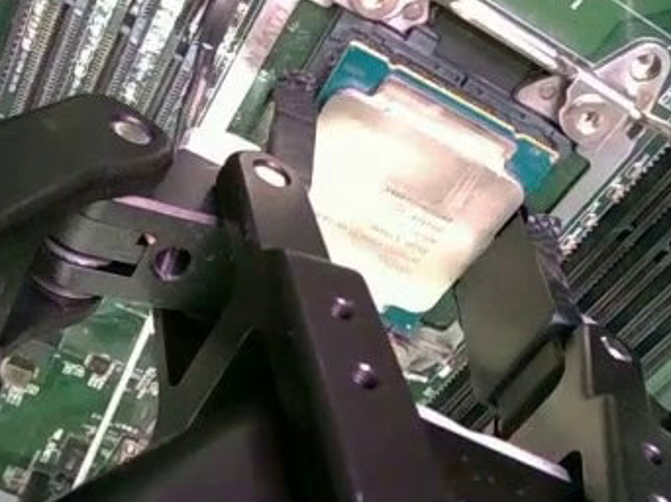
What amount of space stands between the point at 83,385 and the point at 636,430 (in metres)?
0.143

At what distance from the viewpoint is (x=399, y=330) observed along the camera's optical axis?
0.582 ft

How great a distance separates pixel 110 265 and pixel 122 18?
0.056m

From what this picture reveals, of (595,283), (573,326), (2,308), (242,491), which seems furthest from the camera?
(595,283)

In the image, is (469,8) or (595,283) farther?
(595,283)

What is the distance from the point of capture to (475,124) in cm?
14.1

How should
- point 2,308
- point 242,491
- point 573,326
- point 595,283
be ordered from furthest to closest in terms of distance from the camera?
1. point 595,283
2. point 573,326
3. point 2,308
4. point 242,491

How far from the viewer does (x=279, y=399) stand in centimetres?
7.8

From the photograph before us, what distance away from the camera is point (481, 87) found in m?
0.143

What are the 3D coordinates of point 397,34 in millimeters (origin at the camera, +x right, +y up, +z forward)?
(11, 38, 138)

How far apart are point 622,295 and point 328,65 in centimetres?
8.5

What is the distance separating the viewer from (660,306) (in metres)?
0.174

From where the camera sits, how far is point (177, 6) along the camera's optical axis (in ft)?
0.448

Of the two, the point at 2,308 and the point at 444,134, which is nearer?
the point at 2,308

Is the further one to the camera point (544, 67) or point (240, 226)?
point (544, 67)

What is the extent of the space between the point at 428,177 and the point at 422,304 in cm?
3.2

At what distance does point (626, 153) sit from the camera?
152 mm

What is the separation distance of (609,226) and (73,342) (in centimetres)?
12.6

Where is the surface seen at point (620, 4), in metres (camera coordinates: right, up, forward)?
(0.051, 0.044, 0.136)

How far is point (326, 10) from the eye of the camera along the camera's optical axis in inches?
5.39

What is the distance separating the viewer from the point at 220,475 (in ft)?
0.223

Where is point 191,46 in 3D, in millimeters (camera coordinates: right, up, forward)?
(-26, 37, 141)
